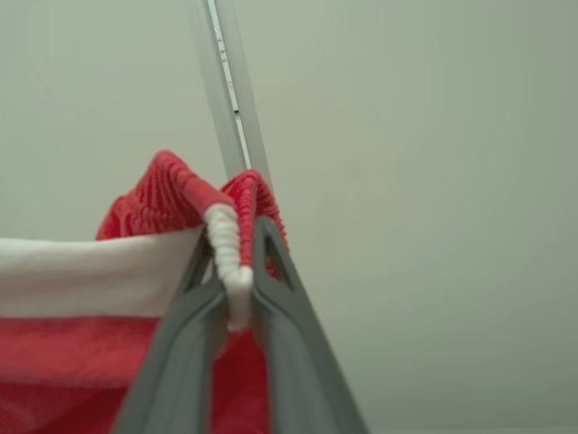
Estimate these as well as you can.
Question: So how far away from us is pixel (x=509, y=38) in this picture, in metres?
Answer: 0.610 metres

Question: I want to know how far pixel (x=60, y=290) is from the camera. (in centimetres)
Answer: 11.0 centimetres

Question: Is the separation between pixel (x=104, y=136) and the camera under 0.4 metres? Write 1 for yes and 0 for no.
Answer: 0

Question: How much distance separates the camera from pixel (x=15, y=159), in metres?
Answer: 0.825 metres

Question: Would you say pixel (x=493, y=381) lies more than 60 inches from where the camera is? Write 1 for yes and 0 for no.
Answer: 0

